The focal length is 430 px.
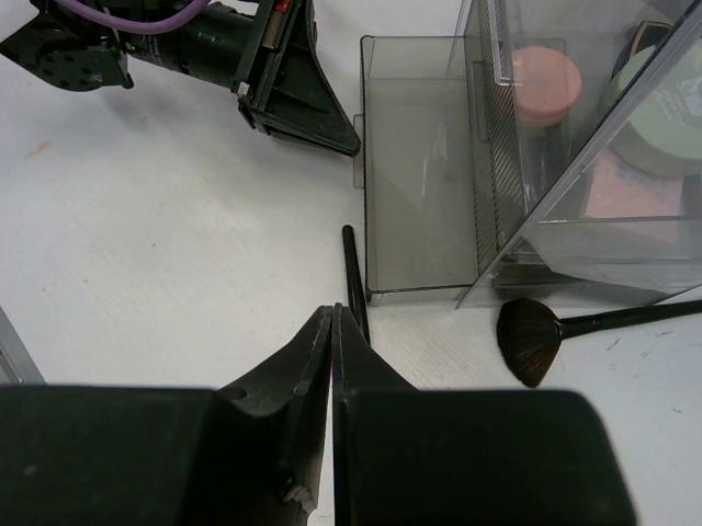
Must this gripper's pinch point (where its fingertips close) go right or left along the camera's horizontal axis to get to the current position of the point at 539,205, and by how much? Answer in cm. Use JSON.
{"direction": "right", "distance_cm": 9.0}

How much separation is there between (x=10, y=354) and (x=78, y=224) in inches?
4.95

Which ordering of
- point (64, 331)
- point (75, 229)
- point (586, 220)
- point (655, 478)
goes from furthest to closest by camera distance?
point (75, 229) > point (64, 331) > point (655, 478) > point (586, 220)

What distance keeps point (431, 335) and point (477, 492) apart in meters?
0.330

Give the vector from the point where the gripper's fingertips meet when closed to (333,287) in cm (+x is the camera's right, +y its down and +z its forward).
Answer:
(-0.9, -0.1, 22.0)

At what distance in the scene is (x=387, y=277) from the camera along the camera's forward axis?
0.370 meters

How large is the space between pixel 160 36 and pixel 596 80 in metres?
0.315

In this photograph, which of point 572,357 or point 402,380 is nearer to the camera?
point 402,380

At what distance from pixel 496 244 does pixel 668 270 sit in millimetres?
117

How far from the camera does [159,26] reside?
1.026 feet

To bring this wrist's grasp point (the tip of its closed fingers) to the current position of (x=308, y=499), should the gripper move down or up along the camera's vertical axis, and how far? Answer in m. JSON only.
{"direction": "down", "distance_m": 0.024}

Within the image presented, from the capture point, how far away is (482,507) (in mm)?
28

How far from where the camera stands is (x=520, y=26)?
0.266 metres

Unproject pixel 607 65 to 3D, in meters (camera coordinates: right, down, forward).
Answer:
(0.171, -0.137, 0.284)

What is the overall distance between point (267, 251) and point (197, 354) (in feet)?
0.344

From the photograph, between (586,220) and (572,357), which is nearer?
(586,220)

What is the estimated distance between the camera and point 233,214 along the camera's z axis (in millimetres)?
397

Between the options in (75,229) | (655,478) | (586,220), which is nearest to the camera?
(586,220)

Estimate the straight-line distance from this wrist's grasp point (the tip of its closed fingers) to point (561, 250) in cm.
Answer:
16.2

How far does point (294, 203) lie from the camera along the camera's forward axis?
398 mm

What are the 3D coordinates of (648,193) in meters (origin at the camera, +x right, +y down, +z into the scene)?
(0.171, -0.044, 0.245)

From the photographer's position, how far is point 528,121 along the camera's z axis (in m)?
0.237

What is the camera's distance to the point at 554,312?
1.133ft

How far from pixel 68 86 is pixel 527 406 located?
0.423m

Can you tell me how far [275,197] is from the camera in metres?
0.401

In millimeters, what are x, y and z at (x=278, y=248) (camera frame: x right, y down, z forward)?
(-65, -19, 383)

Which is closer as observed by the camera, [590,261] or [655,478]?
[590,261]
